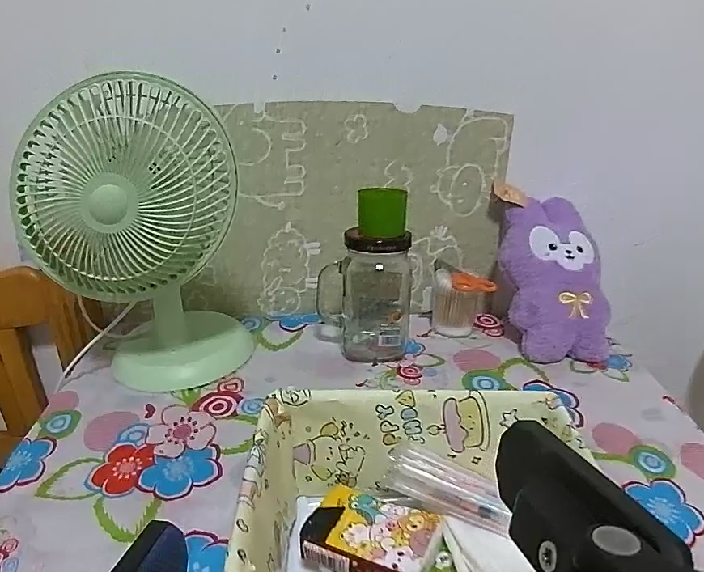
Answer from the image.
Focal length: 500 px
- farther object (point (118, 389) | point (284, 549)): Point (118, 389).
- point (350, 42) distance from lens: 22.3 inches.
- relative depth point (319, 185) wrt point (16, 164): 10.3 inches.
- nearer of point (234, 510) and point (190, 202): Point (234, 510).
- point (350, 42) to point (319, 185) straight line: 7.5 inches.
- point (284, 549)–point (234, 510) distance: 3.3 inches.
